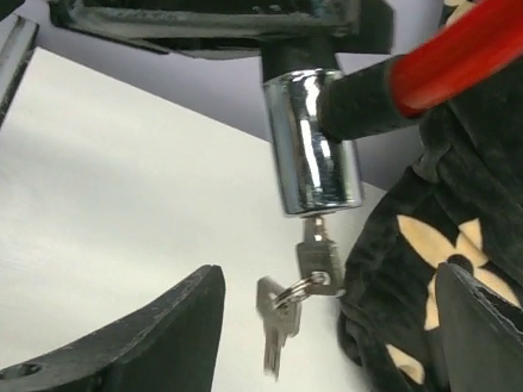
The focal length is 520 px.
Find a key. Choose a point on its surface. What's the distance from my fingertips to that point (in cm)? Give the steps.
Where the fingertips would meet: at (330, 274), depth ~ 15.0 cm
Key: at (318, 261), depth ~ 15.2 cm
Ahead = object depth - fingertip depth = 15.2 - 15.0 = 0.2 cm
Right of the fingertips ~ -0.3 cm
Down from the fingertips ~ -0.3 cm
Distance = sqrt(ahead**2 + right**2 + down**2) = sqrt(0.2**2 + (-0.3)**2 + (-0.3)**2) = 0.5 cm
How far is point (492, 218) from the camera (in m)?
0.562
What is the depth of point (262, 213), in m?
0.640
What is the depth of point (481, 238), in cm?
56.7
